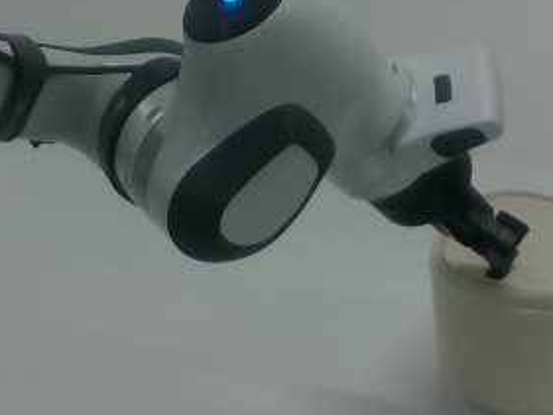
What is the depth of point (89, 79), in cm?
75.6
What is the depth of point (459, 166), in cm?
79.3
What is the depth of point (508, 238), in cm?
81.0
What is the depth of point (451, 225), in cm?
83.3
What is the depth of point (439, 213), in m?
0.800
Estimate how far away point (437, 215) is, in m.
0.800
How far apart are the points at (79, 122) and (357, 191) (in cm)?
18.4
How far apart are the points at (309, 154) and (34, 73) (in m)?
0.174
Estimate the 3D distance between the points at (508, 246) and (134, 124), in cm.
27.4
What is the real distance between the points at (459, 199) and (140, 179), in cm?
22.7
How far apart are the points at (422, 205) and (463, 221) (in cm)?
4.0
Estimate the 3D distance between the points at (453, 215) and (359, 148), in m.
0.120
